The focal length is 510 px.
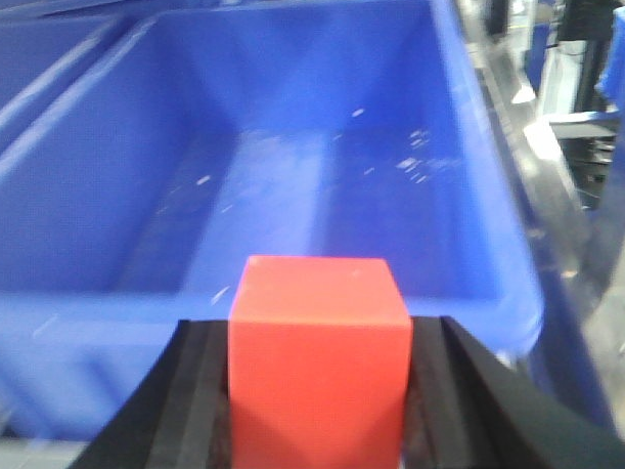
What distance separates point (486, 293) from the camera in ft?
0.94

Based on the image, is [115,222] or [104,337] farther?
[115,222]

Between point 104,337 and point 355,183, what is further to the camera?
point 355,183

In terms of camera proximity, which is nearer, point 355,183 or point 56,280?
point 56,280

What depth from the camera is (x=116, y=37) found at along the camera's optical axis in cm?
60.8

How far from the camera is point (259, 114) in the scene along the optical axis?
691 millimetres

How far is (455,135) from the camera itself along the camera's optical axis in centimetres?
38.0

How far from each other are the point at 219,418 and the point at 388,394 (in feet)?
0.10

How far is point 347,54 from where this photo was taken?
24.86 inches

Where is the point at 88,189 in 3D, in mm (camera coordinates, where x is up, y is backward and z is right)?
(41, -467, -204)

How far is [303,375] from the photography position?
0.09 meters

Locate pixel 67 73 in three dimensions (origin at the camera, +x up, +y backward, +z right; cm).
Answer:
(16.5, -51.9, -25.1)

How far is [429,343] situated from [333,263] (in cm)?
2.7

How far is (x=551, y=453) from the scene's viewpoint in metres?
0.07

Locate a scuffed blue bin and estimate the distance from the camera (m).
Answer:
(294, 182), 0.611 m

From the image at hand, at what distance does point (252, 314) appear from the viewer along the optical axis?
92mm

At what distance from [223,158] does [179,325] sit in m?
0.57

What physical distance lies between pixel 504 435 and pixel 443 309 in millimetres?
166

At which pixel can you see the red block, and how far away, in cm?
(318,375), 9.4 cm
